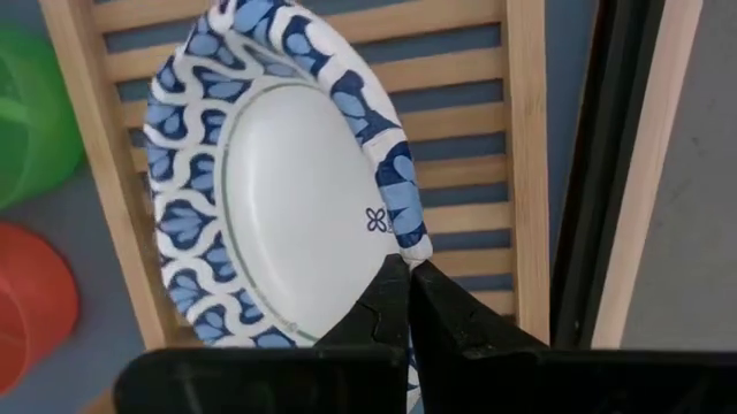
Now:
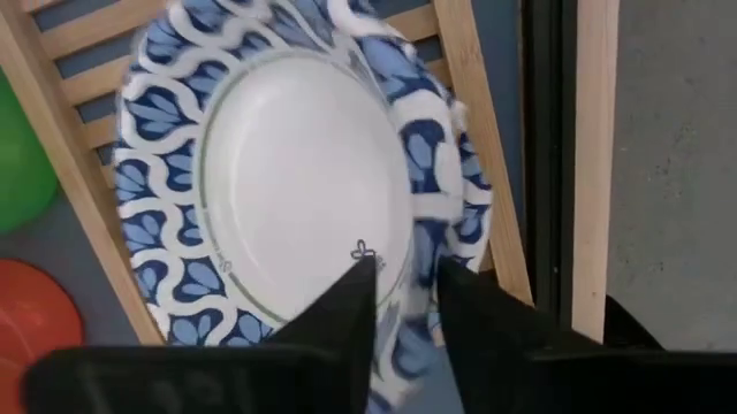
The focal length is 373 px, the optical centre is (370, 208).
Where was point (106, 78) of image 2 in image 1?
[150, 62]
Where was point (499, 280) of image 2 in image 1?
[520, 320]
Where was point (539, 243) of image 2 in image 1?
[565, 297]
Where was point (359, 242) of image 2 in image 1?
hidden
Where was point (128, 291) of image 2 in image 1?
[139, 279]
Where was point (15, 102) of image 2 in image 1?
[55, 71]
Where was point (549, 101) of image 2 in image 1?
[602, 163]
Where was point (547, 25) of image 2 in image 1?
[614, 89]
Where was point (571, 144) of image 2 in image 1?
[616, 208]
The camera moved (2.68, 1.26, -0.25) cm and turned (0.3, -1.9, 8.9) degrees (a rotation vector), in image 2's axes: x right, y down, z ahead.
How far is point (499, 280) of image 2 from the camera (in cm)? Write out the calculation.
In image 1: (520, 320)
Lens distortion: small
Corrected for the turn = (520, 320) rotated by (-0.3, 1.9, -8.9) degrees = (551, 298)
Shift in x = 551 - 499 = 52 px
Pixels from centre = 551 - 370 = 181 px
Depth = (focal length · move right - pixels from centre · move ahead) / shift = (373 · 2.68 - 181 · (-0.25)) / 52 = (999.64 - (-45.25)) / 52 = 1044.89 / 52 = 20.1 cm
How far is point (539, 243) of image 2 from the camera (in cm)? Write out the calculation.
In image 1: (565, 297)
Lens distortion: small
Corrected for the turn = (565, 297) rotated by (-0.3, 1.9, -8.9) degrees = (593, 268)
Shift in x = 593 - 539 = 54 px
Pixels from centre = 593 - 370 = 223 px
Depth = (focal length · move right - pixels from centre · move ahead) / shift = (373 · 2.68 - 223 · (-0.25)) / 54 = (999.64 - (-55.75)) / 54 = 1055.39 / 54 = 19.5 cm
